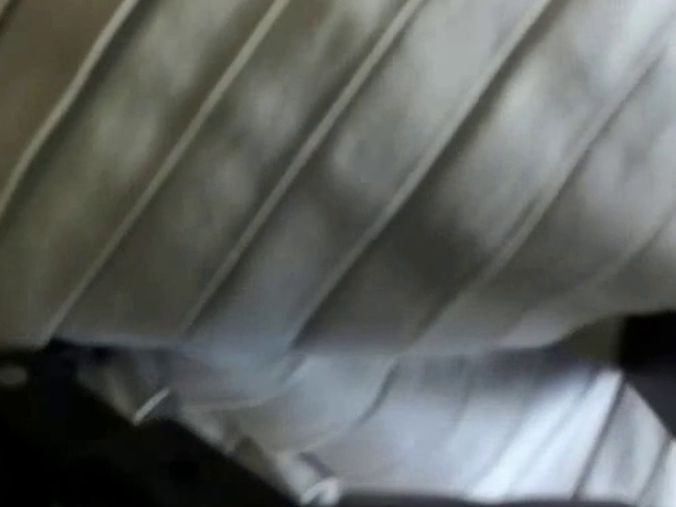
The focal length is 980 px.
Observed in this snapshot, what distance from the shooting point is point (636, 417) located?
0.592ft

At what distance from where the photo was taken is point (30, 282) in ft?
0.408

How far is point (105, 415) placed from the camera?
0.104 meters

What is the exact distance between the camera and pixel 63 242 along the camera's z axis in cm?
12.3

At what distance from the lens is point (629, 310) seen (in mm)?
149
